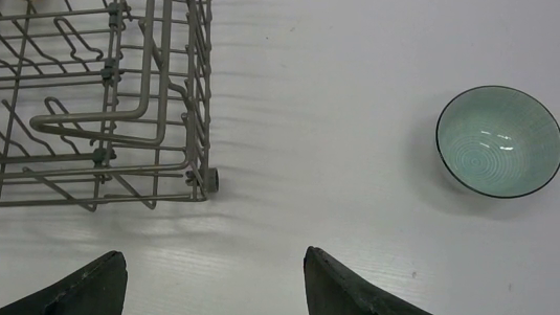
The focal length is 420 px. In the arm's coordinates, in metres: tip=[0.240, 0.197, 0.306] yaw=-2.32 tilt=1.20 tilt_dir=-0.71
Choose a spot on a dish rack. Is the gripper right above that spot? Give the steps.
Dish rack: pixel (74, 100)
Going straight down, the gripper lands at: (254, 313)
Gap right in the picture ~ -0.195 m
Gap up in the picture ~ 0.233 m
Picture right, in the arm's axes = (cos(yaw), sin(yaw)) = (cos(-2.32), sin(-2.32)) = (-0.681, -0.732)
Picture up, in the arm's axes = (-sin(yaw), cos(yaw)) = (0.732, -0.681)
Move = gap right * picture right + gap up * picture up = -0.195 * (-0.681, -0.732) + 0.233 * (0.732, -0.681) = (0.303, -0.016) m
New position = tip + move = (0.240, 0.197) + (0.303, -0.016) = (0.543, 0.181) m
Distance to move = sqrt(0.303**2 + (-0.016)**2) = 0.303 m
Lined up (within 0.02 m)? 0.303 >= 0.02, so no
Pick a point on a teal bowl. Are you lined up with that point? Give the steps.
Teal bowl: pixel (497, 135)
Going straight down, the gripper lands at: (254, 313)
Gap right in the picture ~ 0.253 m
Gap up in the picture ~ 0.168 m
Picture right, in the arm's axes = (cos(yaw), sin(yaw)) = (cos(-2.32), sin(-2.32)) = (-0.681, -0.732)
Picture up, in the arm's axes = (-sin(yaw), cos(yaw)) = (0.732, -0.681)
Move = gap right * picture right + gap up * picture up = 0.253 * (-0.681, -0.732) + 0.168 * (0.732, -0.681) = (-0.049, -0.300) m
New position = tip + move = (0.240, 0.197) + (-0.049, -0.300) = (0.191, -0.103) m
Distance to move = sqrt((-0.049)**2 + (-0.300)**2) = 0.304 m
Lined up (within 0.02 m)? 0.304 >= 0.02, so no
